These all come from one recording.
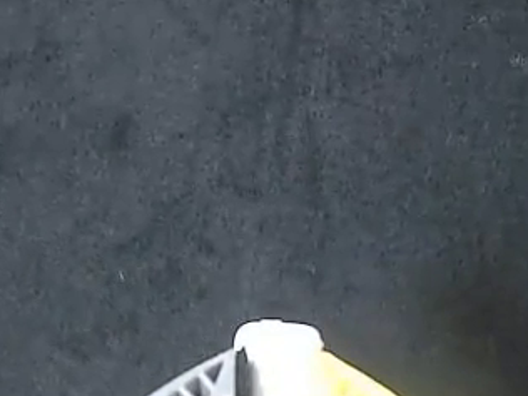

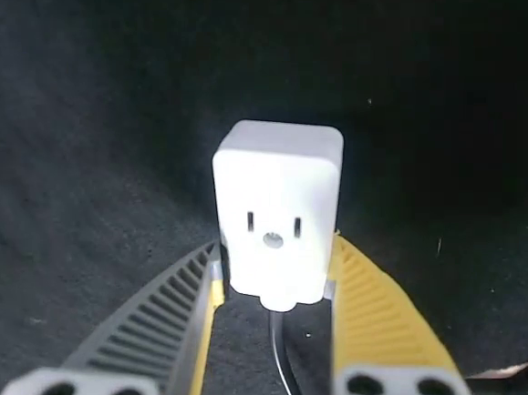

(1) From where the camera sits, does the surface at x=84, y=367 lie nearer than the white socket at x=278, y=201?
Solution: yes
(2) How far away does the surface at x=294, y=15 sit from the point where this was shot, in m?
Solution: 0.101 m
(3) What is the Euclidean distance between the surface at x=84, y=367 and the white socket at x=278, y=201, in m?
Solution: 0.056 m
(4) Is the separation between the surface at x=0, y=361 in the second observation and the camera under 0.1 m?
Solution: no
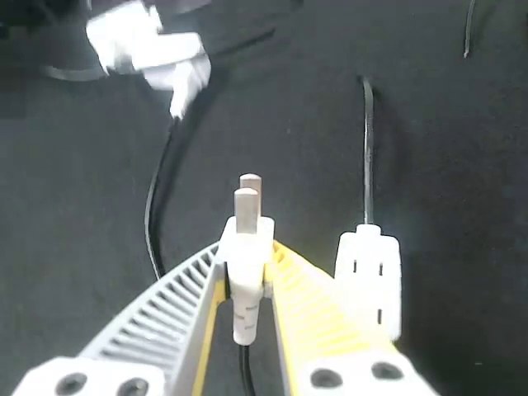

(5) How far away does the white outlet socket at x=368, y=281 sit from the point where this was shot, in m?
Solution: 0.172 m
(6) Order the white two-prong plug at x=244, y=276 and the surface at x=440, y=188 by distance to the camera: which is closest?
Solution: the white two-prong plug at x=244, y=276
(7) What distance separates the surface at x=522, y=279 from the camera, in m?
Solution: 0.181 m
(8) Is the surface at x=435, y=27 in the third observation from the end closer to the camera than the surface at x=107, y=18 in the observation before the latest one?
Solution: no
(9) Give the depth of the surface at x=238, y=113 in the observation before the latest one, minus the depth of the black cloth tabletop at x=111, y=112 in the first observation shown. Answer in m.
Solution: -0.131 m
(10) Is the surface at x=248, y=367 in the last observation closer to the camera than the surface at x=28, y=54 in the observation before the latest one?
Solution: no
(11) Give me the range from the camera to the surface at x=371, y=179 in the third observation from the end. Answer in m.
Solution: 0.227 m
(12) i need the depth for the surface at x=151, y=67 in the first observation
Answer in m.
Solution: 0.248 m
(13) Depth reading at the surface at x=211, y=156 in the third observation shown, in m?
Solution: 0.253 m
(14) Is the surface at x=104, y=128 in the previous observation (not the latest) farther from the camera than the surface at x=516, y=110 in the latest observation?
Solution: no
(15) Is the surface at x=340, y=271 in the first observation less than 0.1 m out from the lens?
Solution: no
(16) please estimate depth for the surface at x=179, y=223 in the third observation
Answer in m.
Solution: 0.233 m
